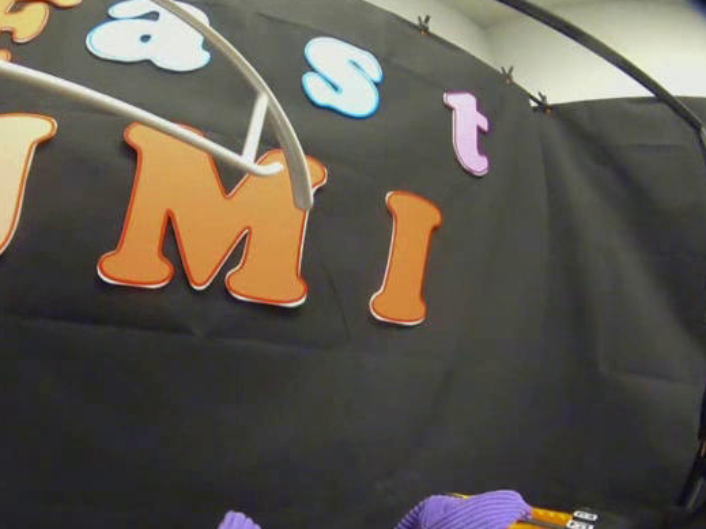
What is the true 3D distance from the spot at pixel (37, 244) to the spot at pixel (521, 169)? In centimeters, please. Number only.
106.8

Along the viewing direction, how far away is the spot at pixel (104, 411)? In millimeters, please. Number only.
537

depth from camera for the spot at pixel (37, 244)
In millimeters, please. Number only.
511

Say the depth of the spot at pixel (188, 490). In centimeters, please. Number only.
58.7

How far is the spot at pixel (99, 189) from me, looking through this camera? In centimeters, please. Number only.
56.6

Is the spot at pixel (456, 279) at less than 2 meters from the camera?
Yep

